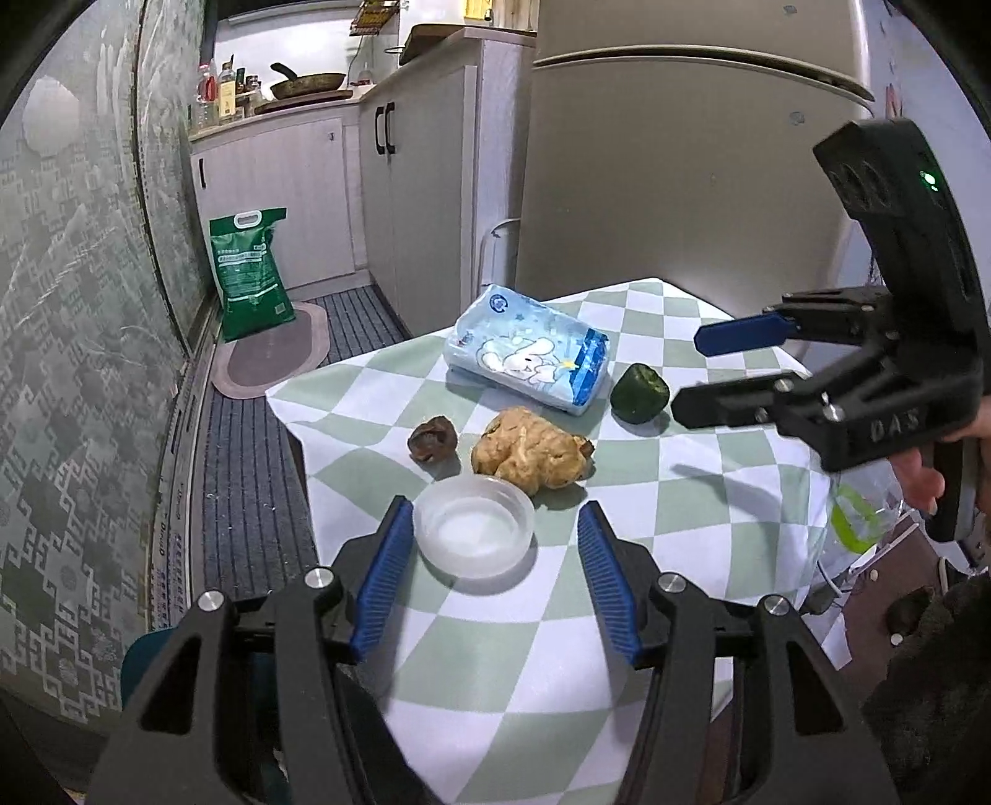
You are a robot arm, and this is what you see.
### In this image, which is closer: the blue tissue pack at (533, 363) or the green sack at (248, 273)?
The blue tissue pack.

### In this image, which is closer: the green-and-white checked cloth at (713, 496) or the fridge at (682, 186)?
The green-and-white checked cloth.

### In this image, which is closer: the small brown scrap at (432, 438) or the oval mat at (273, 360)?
The small brown scrap.

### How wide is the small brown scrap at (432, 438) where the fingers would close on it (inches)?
0.8 inches.

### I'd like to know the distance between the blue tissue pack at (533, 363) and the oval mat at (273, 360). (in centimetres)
103.8 centimetres.

